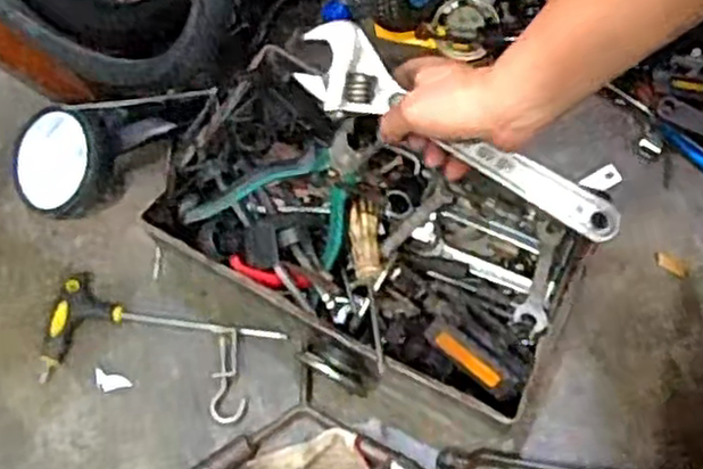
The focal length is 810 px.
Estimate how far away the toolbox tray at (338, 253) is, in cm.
73.4
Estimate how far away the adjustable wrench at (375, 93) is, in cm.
63.7
